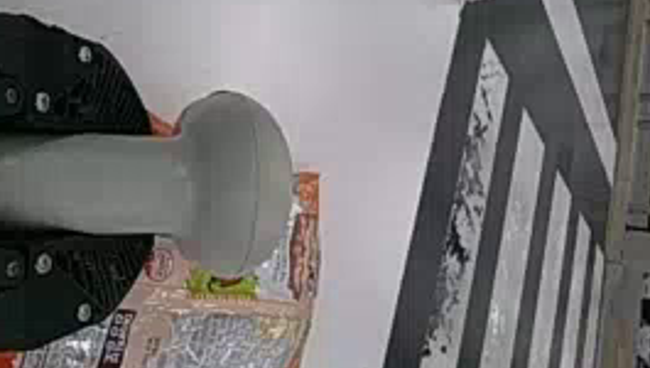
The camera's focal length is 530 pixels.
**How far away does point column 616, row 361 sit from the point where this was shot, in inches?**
241.7

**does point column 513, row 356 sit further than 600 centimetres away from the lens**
No.

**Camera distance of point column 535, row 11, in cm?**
347.2

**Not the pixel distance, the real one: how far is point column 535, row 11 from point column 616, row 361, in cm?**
459.1

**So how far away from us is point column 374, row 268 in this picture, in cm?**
52.0

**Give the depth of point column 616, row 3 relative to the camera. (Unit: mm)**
5971

